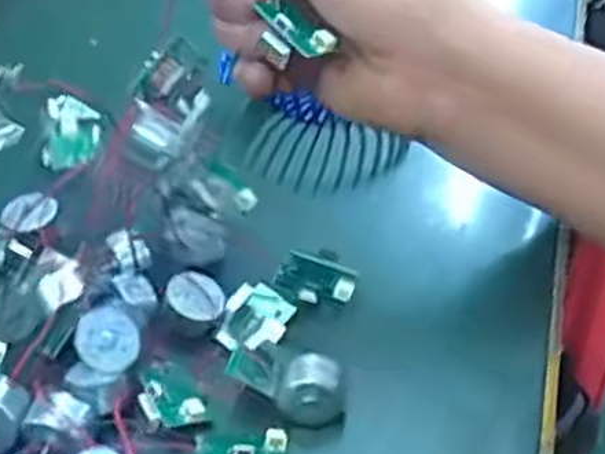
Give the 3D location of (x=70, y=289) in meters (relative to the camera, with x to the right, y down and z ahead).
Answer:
(-0.083, 0.023, 0.314)

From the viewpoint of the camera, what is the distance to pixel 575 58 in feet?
1.065

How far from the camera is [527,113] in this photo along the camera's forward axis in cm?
30.9

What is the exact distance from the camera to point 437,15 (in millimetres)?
300

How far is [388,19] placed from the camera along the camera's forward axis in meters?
0.299

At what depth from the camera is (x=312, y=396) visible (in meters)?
0.301

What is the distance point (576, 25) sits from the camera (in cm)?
50.3

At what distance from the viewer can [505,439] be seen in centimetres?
30.9

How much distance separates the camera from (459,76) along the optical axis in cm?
30.3

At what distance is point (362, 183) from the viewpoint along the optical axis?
0.417 m
